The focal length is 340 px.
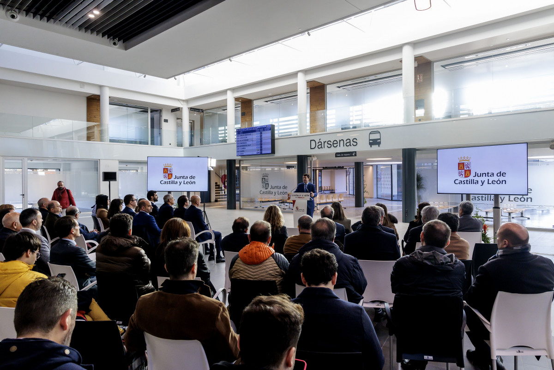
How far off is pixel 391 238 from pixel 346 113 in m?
10.0

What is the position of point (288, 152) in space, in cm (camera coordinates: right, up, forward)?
(49, 138, 1461)

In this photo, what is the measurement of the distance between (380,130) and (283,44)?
5473 millimetres

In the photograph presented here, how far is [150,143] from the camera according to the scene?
56.6ft

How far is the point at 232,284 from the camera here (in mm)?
2676

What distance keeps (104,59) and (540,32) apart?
12.0m

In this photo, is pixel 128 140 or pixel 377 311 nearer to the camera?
pixel 377 311

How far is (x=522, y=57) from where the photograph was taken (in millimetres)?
11133

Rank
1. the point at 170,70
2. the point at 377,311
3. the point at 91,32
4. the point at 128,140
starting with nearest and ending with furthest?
the point at 377,311 → the point at 91,32 → the point at 170,70 → the point at 128,140

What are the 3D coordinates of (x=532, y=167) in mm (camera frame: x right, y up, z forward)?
(7294, 506, 9688)

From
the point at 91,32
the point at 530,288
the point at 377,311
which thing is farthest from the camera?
the point at 91,32

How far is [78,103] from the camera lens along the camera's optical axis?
1683 cm

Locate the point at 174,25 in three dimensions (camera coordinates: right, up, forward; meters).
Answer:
(-1.63, 2.53, 5.39)

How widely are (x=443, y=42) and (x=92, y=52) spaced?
10.3 meters

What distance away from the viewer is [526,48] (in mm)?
10992

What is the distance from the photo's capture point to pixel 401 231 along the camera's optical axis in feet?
33.1

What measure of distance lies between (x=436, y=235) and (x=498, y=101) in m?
9.34

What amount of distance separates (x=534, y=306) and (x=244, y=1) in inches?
208

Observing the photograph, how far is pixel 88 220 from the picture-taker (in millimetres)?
13945

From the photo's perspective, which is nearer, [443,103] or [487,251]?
[487,251]

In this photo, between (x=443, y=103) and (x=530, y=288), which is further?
(x=443, y=103)

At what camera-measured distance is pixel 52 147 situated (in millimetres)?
14000

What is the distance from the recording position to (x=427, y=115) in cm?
1098
